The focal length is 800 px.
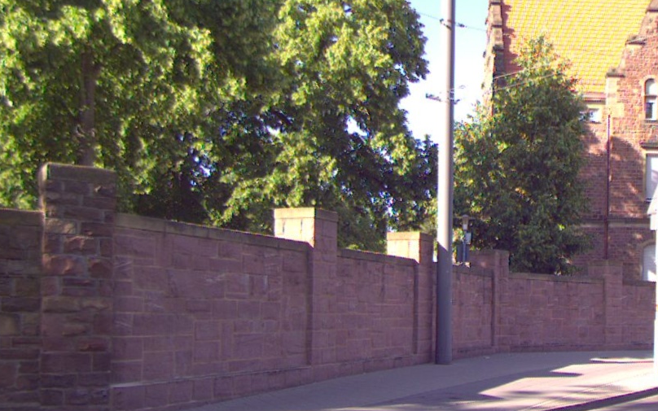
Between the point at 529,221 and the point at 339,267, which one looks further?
the point at 529,221

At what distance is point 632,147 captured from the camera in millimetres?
42079

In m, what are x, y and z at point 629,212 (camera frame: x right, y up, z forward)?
(16.07, -0.22, 41.39)

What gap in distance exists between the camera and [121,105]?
21.4 metres

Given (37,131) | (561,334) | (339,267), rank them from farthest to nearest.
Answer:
(561,334)
(37,131)
(339,267)

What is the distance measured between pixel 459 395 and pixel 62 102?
13555 mm

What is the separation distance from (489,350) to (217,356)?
9.64m

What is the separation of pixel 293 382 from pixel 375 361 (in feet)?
10.5

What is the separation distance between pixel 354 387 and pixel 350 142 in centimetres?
2341

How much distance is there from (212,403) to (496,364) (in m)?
7.22

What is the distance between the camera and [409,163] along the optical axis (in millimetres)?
35083

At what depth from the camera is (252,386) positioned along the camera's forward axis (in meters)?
11.6

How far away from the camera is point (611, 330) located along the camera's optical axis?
2327cm

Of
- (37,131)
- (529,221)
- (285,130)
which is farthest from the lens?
(285,130)

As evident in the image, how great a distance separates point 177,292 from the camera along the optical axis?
10525mm

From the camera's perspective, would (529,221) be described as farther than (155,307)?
Yes

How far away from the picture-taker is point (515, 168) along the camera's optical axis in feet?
84.4

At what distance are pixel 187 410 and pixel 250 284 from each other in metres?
2.50

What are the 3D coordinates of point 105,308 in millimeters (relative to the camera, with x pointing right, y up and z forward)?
(-2505, -1140, 9539)

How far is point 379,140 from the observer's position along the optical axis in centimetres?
3762

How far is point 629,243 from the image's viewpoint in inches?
1635

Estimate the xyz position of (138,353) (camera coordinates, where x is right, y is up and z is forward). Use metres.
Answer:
(-2.24, -1.71, 9.86)

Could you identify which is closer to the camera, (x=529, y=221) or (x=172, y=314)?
(x=172, y=314)
